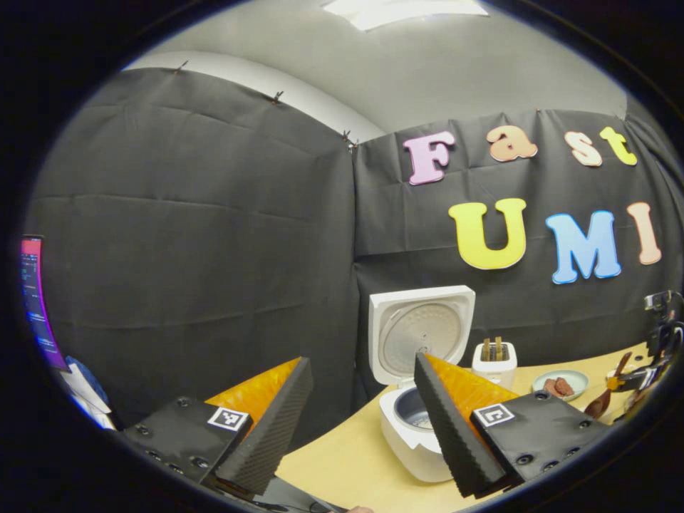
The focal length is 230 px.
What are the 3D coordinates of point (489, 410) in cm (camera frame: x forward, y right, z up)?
(5.6, 5.7, -7.1)

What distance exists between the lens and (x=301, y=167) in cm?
103.8

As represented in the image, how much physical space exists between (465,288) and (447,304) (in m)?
0.062

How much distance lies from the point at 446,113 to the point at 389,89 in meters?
0.821

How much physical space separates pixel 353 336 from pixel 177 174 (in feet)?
3.816

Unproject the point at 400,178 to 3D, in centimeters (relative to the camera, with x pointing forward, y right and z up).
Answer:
(115.4, 31.6, 48.9)

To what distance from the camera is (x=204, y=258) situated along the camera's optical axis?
25.39 inches

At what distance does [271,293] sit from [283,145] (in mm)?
775

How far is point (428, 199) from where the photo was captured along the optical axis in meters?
1.034

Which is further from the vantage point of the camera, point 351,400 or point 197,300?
point 351,400

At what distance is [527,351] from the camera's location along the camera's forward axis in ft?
2.061

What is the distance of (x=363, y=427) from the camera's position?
460 mm

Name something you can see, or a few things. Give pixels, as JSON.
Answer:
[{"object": "lit screen", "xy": [35, 299]}]

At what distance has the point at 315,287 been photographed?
1.015 metres

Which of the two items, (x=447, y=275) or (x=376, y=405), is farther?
(x=447, y=275)

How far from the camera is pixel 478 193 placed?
2.852 ft

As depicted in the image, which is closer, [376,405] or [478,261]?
[376,405]

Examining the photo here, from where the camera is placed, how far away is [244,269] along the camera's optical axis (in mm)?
761
